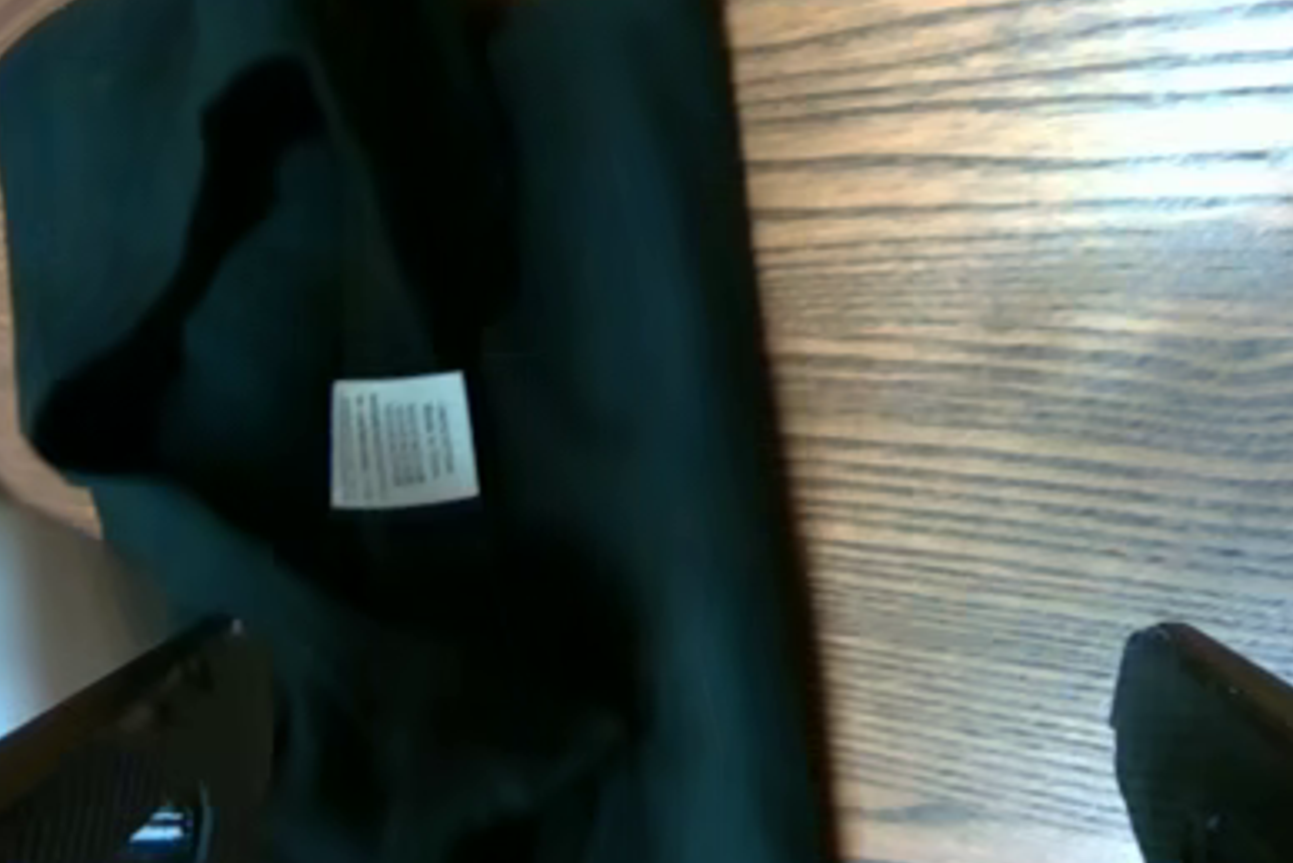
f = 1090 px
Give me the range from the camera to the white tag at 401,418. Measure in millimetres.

About 236 mm.

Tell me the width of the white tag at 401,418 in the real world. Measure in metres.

About 0.030 m.

